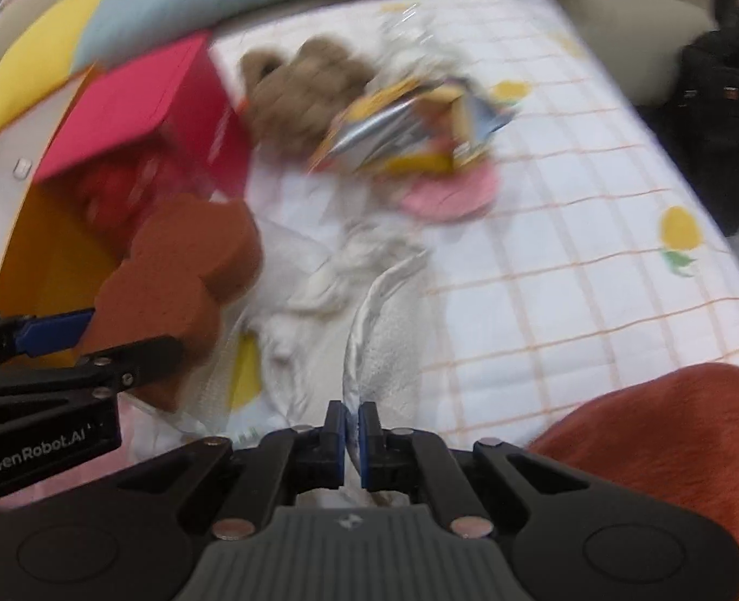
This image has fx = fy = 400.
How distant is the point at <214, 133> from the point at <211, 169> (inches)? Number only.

1.2

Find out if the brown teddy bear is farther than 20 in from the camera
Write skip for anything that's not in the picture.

no

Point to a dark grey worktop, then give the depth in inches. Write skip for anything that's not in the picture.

skip

